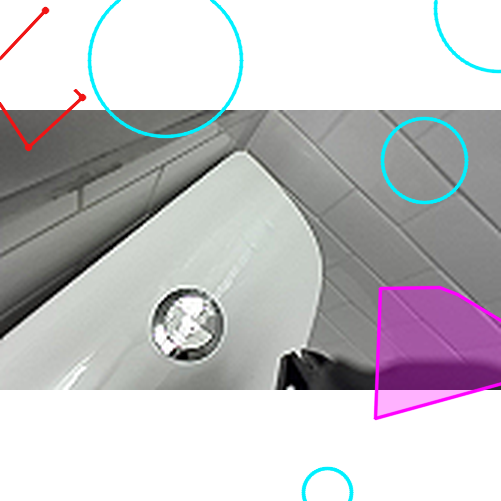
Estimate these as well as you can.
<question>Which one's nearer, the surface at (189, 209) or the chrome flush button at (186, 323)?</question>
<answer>the chrome flush button at (186, 323)</answer>
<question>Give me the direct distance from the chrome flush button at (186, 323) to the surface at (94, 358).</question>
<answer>6.9 centimetres</answer>
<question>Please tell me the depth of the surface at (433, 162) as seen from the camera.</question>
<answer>29.2 centimetres</answer>
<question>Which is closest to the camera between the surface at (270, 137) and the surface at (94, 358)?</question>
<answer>the surface at (94, 358)</answer>
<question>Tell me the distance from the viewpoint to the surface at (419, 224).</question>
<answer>34.0 centimetres</answer>
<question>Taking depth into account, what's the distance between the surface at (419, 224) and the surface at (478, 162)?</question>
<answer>9.0 centimetres</answer>
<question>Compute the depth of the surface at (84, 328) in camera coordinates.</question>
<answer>18.6 centimetres</answer>
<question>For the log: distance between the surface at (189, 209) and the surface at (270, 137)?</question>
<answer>17.9 centimetres</answer>
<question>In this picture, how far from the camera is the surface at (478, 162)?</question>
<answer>27.3 centimetres</answer>
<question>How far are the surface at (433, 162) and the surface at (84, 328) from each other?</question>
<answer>37.0 centimetres</answer>
